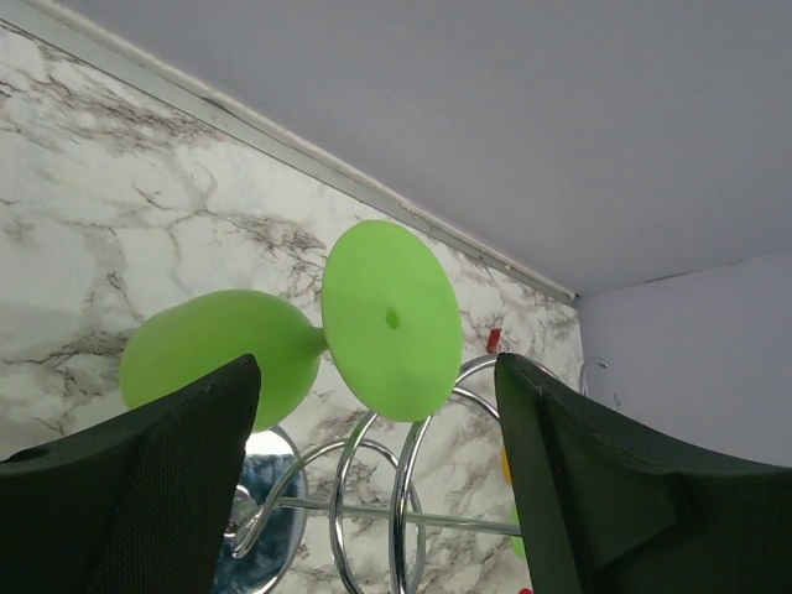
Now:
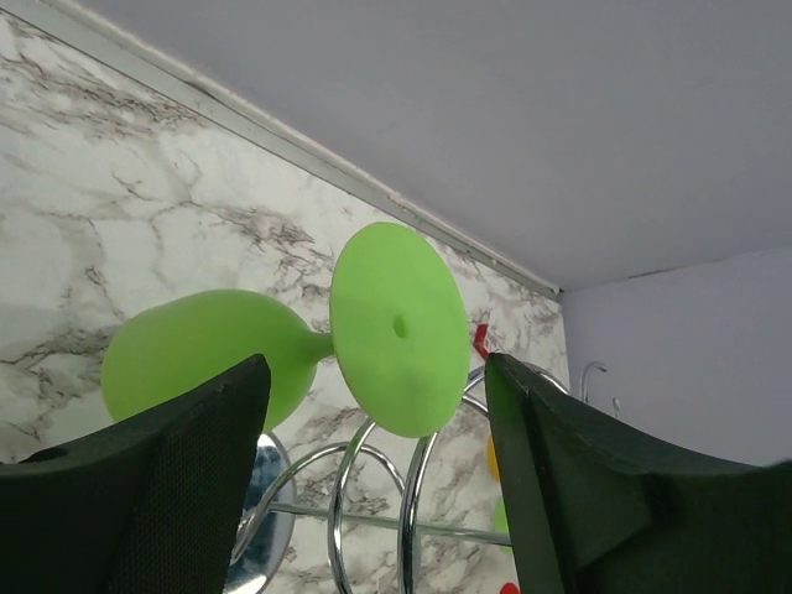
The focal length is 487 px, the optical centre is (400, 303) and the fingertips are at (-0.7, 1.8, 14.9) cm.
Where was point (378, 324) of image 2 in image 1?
[369, 316]
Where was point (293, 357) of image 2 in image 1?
[297, 354]
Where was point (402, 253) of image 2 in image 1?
[393, 247]
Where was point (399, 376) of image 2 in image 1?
[391, 367]
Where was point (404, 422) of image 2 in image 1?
[397, 410]
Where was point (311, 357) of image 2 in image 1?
[312, 354]
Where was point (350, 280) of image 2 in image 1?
[340, 274]
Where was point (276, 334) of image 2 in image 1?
[280, 332]
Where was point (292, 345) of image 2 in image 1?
[295, 343]
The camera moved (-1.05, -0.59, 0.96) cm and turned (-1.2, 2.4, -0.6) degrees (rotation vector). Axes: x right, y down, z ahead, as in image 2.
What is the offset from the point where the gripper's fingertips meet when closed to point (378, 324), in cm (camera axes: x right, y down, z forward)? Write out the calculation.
Match in image 1: (369, 316)
Lens distortion: small
With the camera's turn undone = (369, 316) rotated by (1.2, -2.4, 0.6) degrees = (348, 305)
Shift in x = 348 - 378 = -30 px
Pixels from centre = 348 - 400 = -52 px
Depth = (focal length * move right - pixels from centre * move ahead) / shift = (487 * (-1.05) - (-52) * 0.96) / (-30) = (-511.35 - (-49.92)) / (-30) = -461.43 / (-30) = 15.4 cm
Right of the camera = (x - centre x) * depth / focal length = (378 - 400) * 15.4 / 487 = -0.7 cm
Down from the camera = (y - centre y) * depth / focal length = (324 - 303) * 15.4 / 487 = 0.7 cm
Offset = (right, down, depth) - fingertips = (-0.7, 0.7, 15.4) - (-0.7, 1.8, 14.9) = (0.0, -1.1, 0.5) cm
If I closed now, would that point be between the fingertips? maybe
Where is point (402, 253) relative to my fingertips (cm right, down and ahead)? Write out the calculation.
Match in image 1: (393, 247)
Lens distortion: small
With the camera's turn undone = (393, 247) rotated by (1.2, -2.4, 0.6) degrees = (373, 236)
Shift in x = 373 - 402 = -29 px
Pixels from centre = 373 - 400 = -27 px
Depth = (focal length * move right - pixels from centre * move ahead) / shift = (487 * (-1.05) - (-27) * 0.96) / (-29) = (-511.35 - (-25.92)) / (-29) = -485.43 / (-29) = 16.7 cm
Right of the camera = (x - centre x) * depth / focal length = (402 - 400) * 16.7 / 487 = 0.1 cm
Down from the camera = (y - centre y) * depth / focal length = (253 - 303) * 16.7 / 487 = -1.7 cm
Offset = (right, down, depth) - fingertips = (0.1, -1.7, 16.7) - (-0.7, 1.8, 14.9) = (0.8, -3.5, 1.8) cm
If I closed now, would that point be between the fingertips? no
